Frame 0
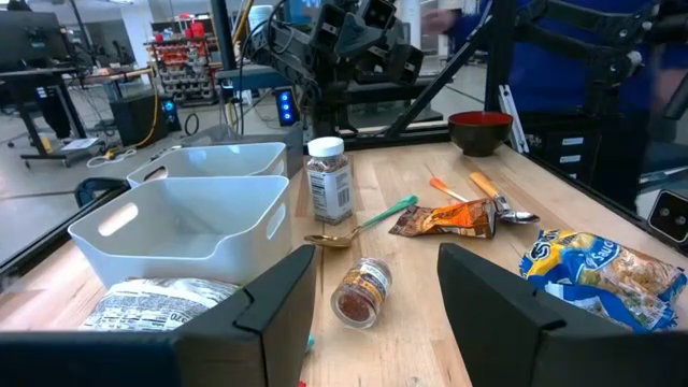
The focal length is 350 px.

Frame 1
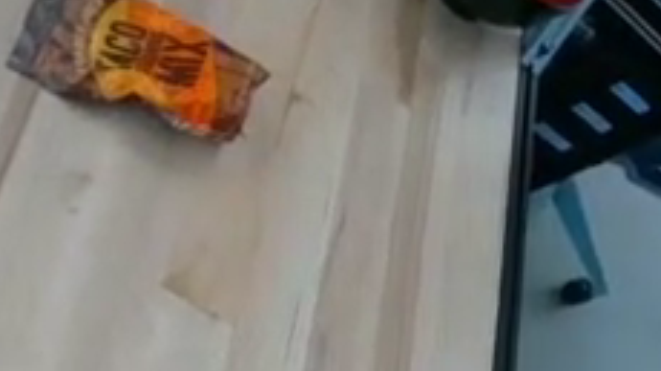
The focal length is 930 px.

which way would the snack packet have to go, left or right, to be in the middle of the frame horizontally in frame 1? right
